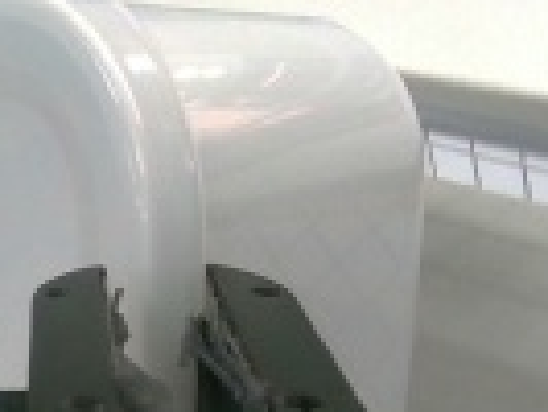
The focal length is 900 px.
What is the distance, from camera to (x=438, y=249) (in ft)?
1.408

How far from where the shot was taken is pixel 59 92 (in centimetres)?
11.5

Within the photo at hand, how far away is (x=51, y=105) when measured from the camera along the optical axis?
0.118 metres

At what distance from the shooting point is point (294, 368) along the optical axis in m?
0.084

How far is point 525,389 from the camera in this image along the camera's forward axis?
359 millimetres

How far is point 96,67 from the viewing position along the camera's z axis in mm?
107

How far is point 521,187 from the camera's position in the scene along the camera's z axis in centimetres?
44.6
